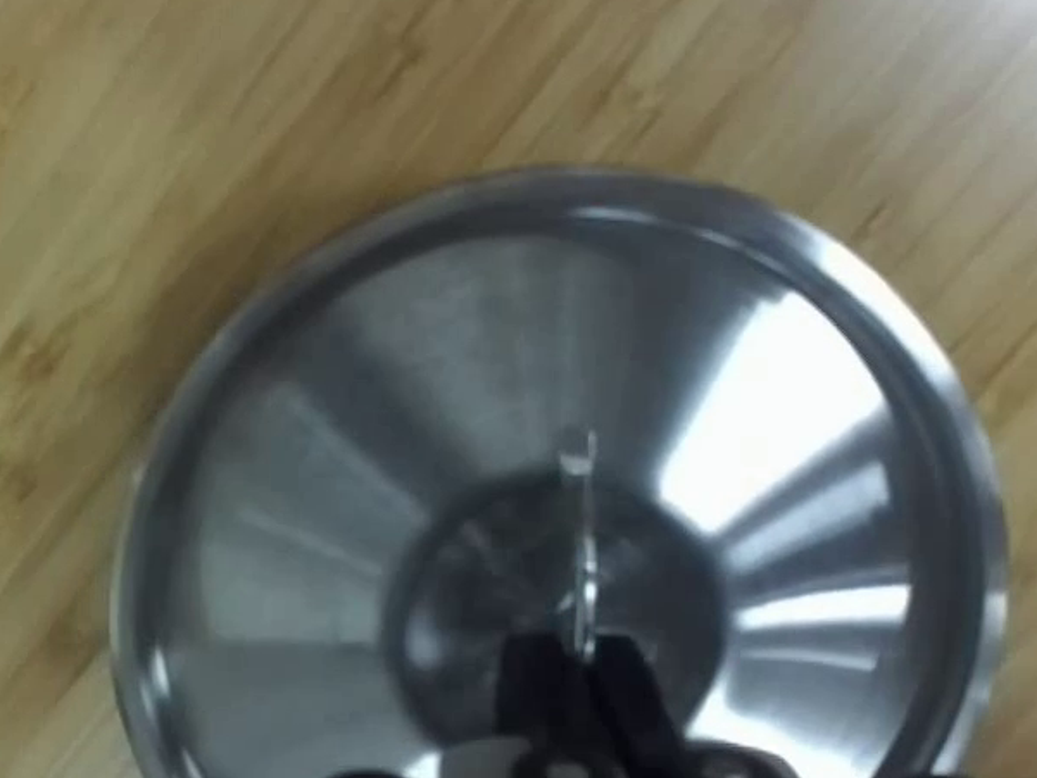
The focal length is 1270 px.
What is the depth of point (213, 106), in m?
0.177
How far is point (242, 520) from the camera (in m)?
0.174
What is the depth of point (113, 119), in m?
0.177
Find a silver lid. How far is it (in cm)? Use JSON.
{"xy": [580, 402], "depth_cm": 16.9}
